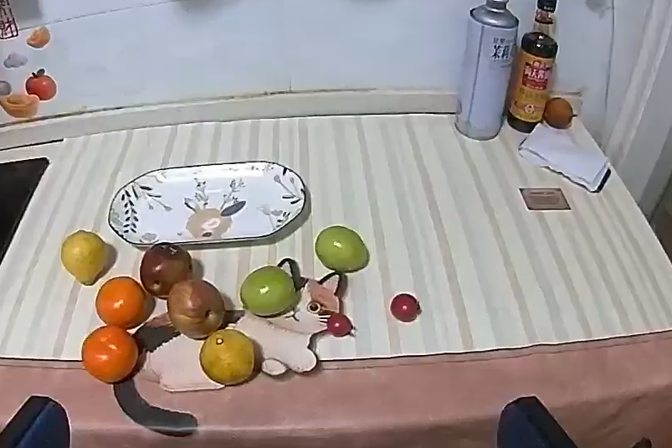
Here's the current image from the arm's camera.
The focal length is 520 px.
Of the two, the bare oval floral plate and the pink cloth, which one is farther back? The bare oval floral plate.
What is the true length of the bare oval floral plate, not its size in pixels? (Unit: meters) 0.286 m.
